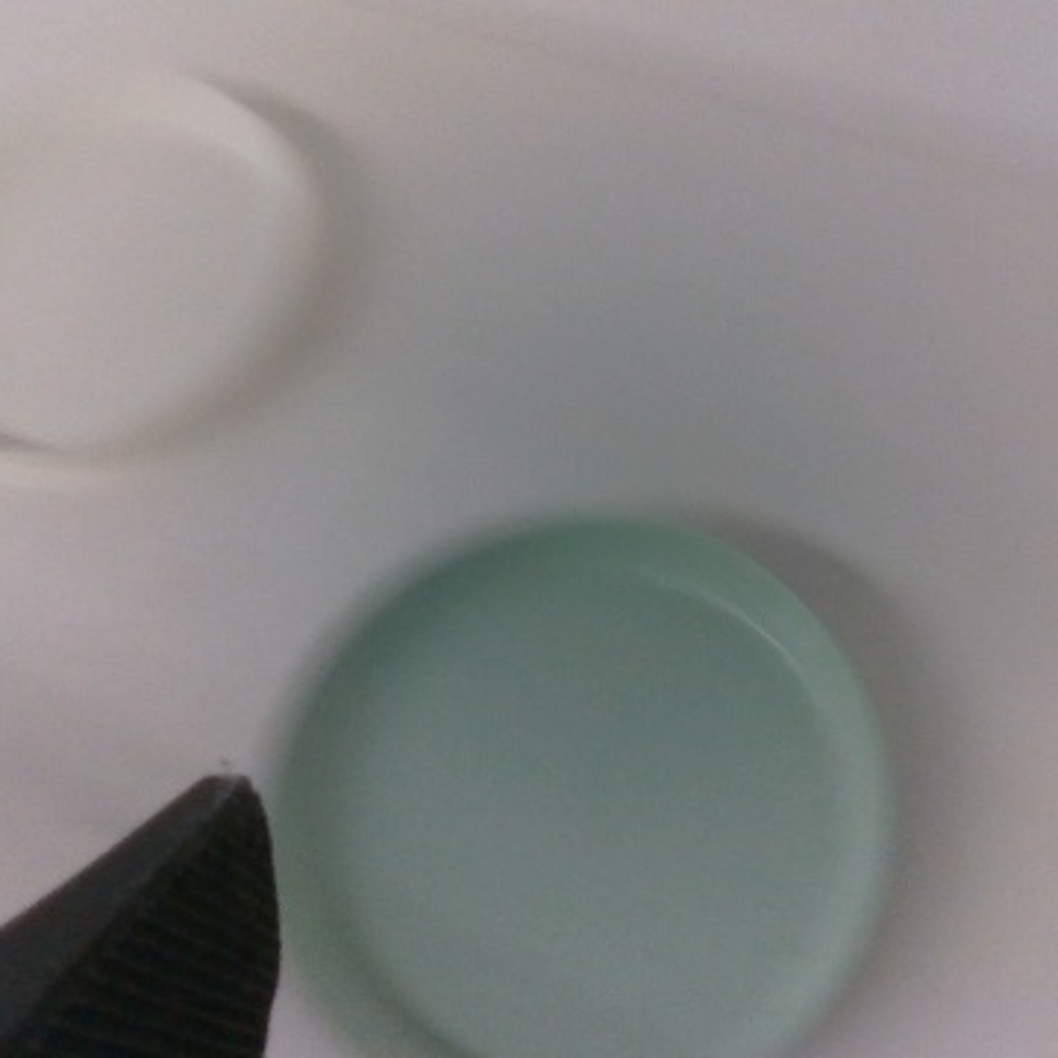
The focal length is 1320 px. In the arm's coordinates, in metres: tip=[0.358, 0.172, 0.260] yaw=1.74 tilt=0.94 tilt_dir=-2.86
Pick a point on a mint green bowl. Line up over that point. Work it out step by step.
Mint green bowl: pixel (583, 797)
Going straight down, the gripper lands: below the picture
Gap right in the picture ≈ -0.052 m
Gap up in the picture ≈ 0.110 m
Picture right, in the arm's axes = (cos(yaw), sin(yaw)) = (cos(1.74), sin(1.74)) = (-0.168, 0.986)
Picture up, in the arm's axes = (-sin(yaw), cos(yaw)) = (-0.986, -0.168)
Move = gap right · picture right + gap up · picture up = -0.052 · (-0.168, 0.986) + 0.110 · (-0.986, -0.168) = (-0.100, -0.070) m
Target = tip + move = (0.358, 0.172) + (-0.100, -0.070) = (0.258, 0.102) m
Distance to move = √((-0.100)² + (-0.070)²) = 0.122 m
Already lined up (within 0.02 m)? 0.122 ≥ 0.02, so no
